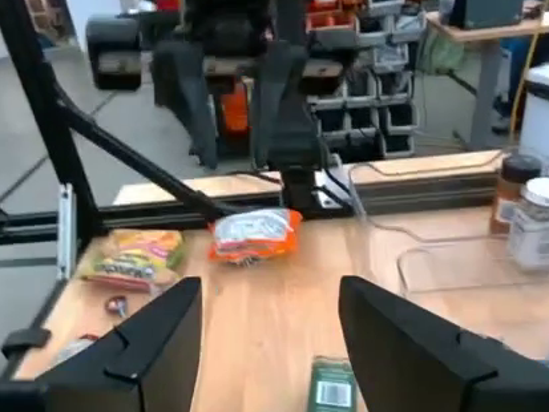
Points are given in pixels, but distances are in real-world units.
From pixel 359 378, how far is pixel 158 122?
147.86 inches

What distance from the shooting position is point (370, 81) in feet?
7.305

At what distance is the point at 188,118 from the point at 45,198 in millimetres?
2752

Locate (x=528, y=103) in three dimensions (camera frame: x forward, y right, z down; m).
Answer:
(2.063, 1.127, -0.459)

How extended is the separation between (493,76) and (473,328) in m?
2.335

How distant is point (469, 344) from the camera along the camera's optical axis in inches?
2.79

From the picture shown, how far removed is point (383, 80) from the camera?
87.48 inches

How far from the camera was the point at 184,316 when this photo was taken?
0.079 meters

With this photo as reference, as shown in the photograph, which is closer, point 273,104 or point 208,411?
point 273,104

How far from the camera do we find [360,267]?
1.961ft

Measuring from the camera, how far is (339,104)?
7.426ft

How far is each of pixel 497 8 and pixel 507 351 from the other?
2360mm

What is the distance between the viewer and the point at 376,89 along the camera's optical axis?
7.271 ft

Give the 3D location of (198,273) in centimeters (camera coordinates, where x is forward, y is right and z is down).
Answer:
(61.5, -11.1, 9.8)

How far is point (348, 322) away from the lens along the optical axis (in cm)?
10.0

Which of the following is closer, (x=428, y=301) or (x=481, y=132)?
(x=428, y=301)

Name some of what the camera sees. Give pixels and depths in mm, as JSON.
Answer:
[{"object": "green-labelled jar", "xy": [334, 396], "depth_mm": 377}]

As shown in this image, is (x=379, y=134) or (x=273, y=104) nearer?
(x=273, y=104)
